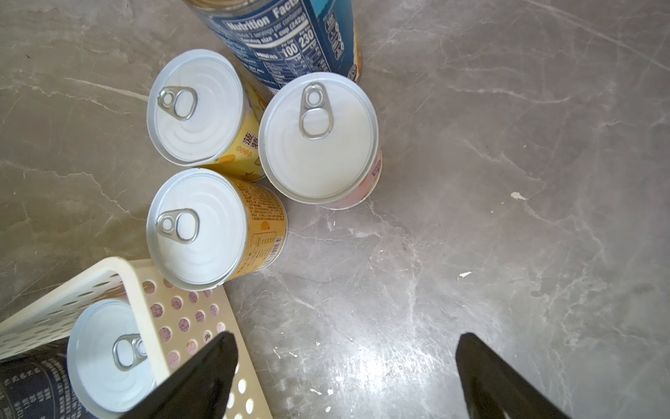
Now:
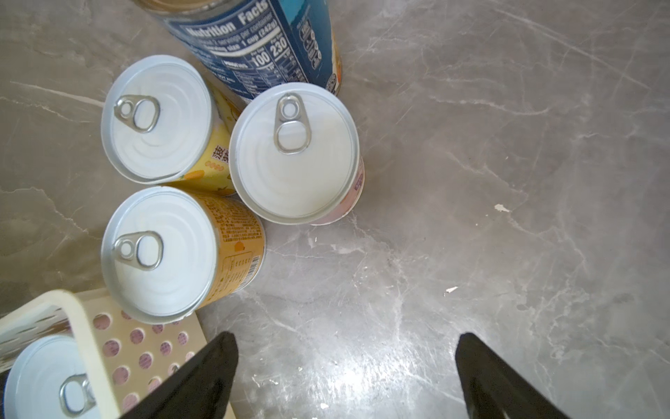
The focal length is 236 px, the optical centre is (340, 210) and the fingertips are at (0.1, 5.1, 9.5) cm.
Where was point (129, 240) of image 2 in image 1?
[170, 216]
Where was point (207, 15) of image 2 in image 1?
[246, 11]
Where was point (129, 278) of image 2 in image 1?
[169, 250]
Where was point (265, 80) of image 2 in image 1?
[292, 70]
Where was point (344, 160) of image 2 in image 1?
[363, 145]
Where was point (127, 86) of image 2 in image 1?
[169, 78]
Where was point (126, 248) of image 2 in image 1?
[167, 223]
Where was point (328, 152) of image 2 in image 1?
[349, 137]
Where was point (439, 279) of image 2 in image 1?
[453, 264]
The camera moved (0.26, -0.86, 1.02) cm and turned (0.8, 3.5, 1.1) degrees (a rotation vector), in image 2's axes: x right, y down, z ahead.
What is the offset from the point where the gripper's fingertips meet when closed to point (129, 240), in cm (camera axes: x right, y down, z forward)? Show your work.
Match in image 1: (170, 216)
Lens distortion: small
Without the rotation = (170, 216) rotated by (-0.8, -3.5, -1.1) degrees = (147, 223)
Disparity in x = 147 - 129 = 18 px
Pixels from centre = 147 - 340 = -193 px
Depth = (focal length * move right - pixels from centre * move ahead) / disparity = (236 * 0.26 - (-193) * 1.02) / 18 = (61.36 - (-196.86)) / 18 = 258.22 / 18 = 14.3 cm
Right of the camera = (x - centre x) * depth / focal length = (129 - 340) * 14.3 / 236 = -12.8 cm
Down from the camera = (y - centre y) * depth / focal length = (240 - 210) * 14.3 / 236 = 1.8 cm
From the fingertips = (right, down, depth) - fingertips = (-12.8, 1.8, 14.3) - (0.1, 5.1, 9.5) = (-12.9, -3.3, 4.8) cm
Would the fingertips close on that exact spot? no
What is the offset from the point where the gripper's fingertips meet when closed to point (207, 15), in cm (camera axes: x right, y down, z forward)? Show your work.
Match in image 1: (246, 11)
Lens distortion: small
Without the rotation = (246, 11) rotated by (-0.8, -3.5, -1.1) degrees = (226, 13)
Disparity in x = 226 - 207 = 19 px
Pixels from centre = 226 - 340 = -114 px
Depth = (focal length * move right - pixels from centre * move ahead) / disparity = (236 * 0.26 - (-114) * 1.02) / 19 = (61.36 - (-116.28)) / 19 = 177.64 / 19 = 9.3 cm
Right of the camera: about -5.3 cm
Down from the camera: about -7.2 cm
From the fingertips = (right, down, depth) - fingertips = (-5.3, -7.2, 9.3) - (0.1, 5.1, 9.5) = (-5.4, -12.3, -0.2) cm
Would the fingertips close on that exact spot? no
